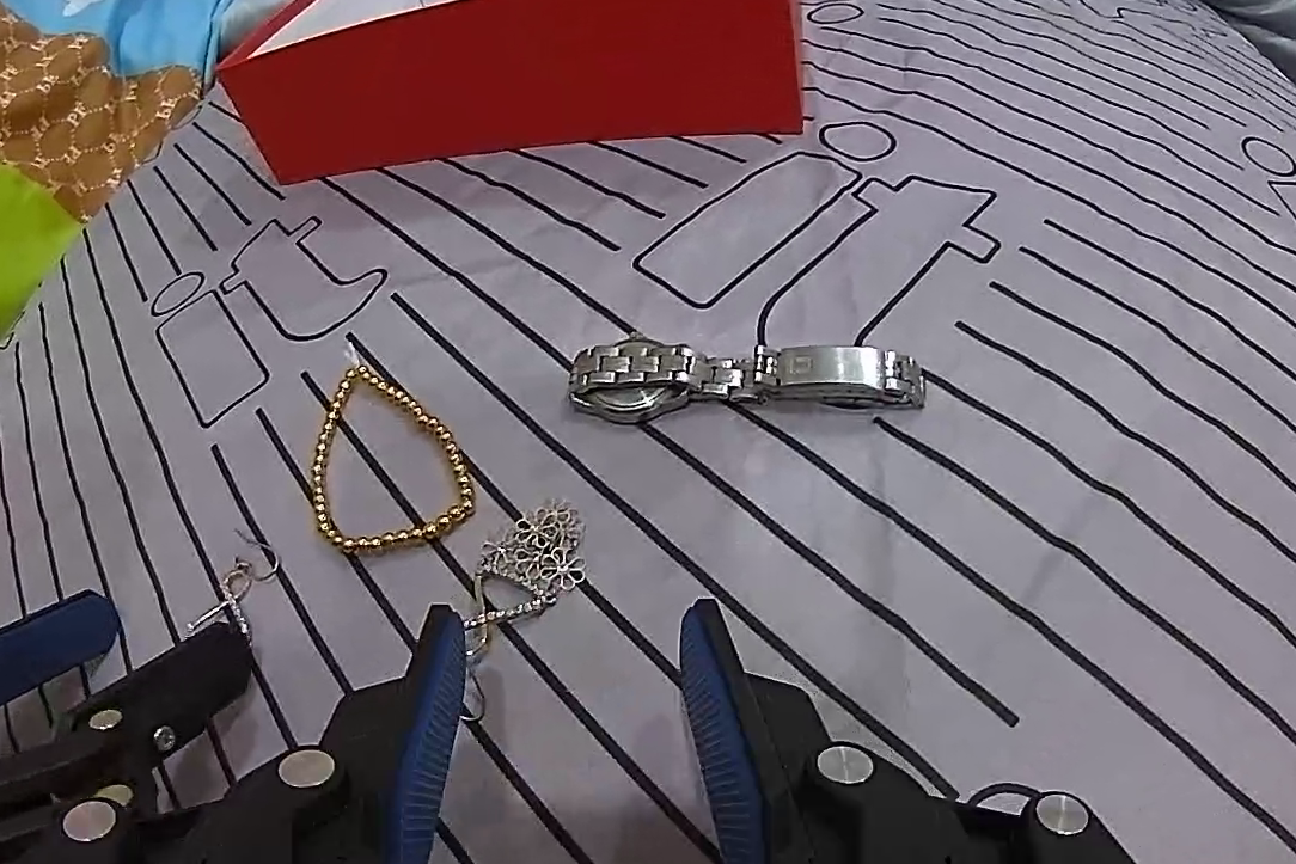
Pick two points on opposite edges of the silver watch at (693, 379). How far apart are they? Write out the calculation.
True size: about 8.5 cm
Endpoints: (569, 379), (923, 379)
Apparent size = 923 - 569 = 354 px
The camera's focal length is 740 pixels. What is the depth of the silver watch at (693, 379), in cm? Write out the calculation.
Depth = focal length * true size / apparent size = 740 * 8.5 / 354 = 17.8 cm
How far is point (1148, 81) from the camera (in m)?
0.21
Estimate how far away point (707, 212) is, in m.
0.21
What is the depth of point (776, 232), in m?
0.20
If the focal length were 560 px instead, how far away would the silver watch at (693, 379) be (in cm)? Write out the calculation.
Depth = focal length * true size / apparent size = 560 * 8.5 / 354 = 13.4 cm
